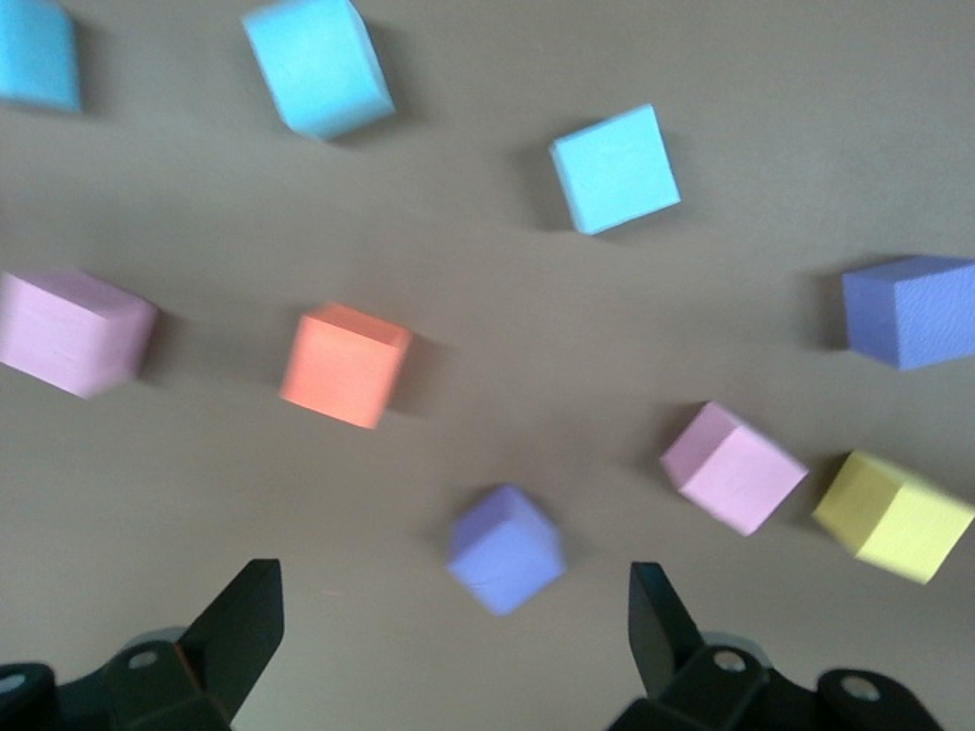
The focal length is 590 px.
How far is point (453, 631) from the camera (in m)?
0.53
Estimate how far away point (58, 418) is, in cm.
47.7
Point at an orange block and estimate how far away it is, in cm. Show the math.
Location: (346, 354)
Edge pixels: (293, 345), (395, 381)
Span in pixels = sqrt((395 - 293)^2 + (381 - 345)^2) = 108 px
Real span ≈ 7.1 cm
Depth = focal length * real span / span in pixels = 590 * 7.1 / 108 = 38.8 cm
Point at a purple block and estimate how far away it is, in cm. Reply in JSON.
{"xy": [72, 331], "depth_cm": 39.6}
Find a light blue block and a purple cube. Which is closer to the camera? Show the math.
Light blue block: at (611, 163), depth ≈ 35.5 cm
Purple cube: at (506, 549), depth ≈ 43.3 cm
Compare the depths: 35.5 < 43.3
Closer: light blue block
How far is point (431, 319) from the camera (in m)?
0.45
